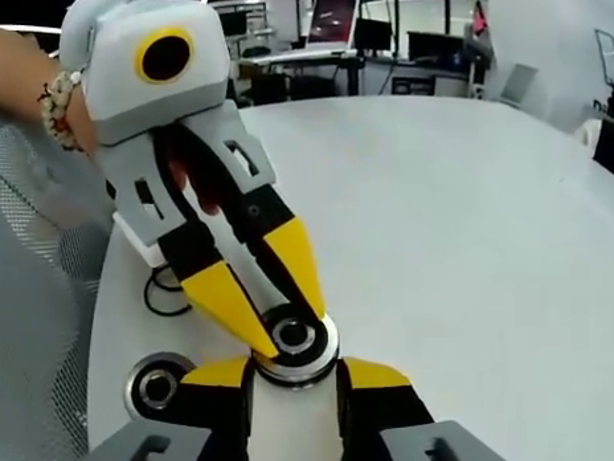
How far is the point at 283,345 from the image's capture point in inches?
4.57

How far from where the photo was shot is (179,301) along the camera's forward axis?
158 millimetres

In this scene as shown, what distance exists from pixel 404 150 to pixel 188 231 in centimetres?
30.9

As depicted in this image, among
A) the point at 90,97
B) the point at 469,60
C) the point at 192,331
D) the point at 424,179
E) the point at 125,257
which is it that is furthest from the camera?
the point at 469,60

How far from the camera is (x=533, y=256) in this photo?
0.181m

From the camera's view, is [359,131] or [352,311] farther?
[359,131]

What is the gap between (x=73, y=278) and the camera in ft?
0.547

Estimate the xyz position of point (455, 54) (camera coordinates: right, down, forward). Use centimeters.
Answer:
(129.0, -147.4, 178.7)

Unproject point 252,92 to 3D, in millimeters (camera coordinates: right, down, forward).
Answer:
(-709, -1808, 3289)

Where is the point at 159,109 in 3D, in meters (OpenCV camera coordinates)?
(-0.067, -0.055, 0.106)

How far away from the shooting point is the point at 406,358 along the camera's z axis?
0.129 m

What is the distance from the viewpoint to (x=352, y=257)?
189mm

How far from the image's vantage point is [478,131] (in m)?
0.446

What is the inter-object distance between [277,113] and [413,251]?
0.409 m

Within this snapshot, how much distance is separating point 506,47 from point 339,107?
2.130m

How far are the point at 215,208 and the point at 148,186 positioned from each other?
5.6 cm

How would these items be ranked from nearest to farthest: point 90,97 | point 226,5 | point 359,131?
point 90,97 < point 359,131 < point 226,5

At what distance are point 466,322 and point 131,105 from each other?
0.207m

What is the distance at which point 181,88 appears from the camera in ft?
0.341

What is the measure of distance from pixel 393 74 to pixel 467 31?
0.905 meters

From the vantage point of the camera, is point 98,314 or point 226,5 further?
point 226,5

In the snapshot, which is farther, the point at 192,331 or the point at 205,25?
the point at 192,331

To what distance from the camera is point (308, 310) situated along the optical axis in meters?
0.128
